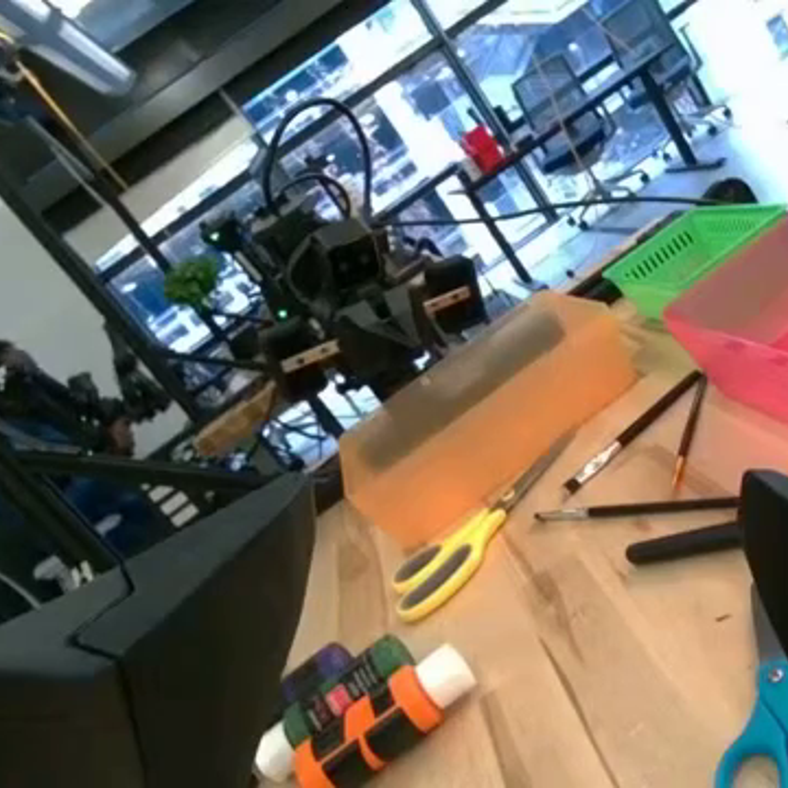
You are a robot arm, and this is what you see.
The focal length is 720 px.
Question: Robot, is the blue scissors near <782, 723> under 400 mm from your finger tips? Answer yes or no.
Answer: Yes

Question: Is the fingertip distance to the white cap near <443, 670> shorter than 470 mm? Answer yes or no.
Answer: Yes

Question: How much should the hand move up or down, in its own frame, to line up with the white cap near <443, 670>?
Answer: 213 mm down

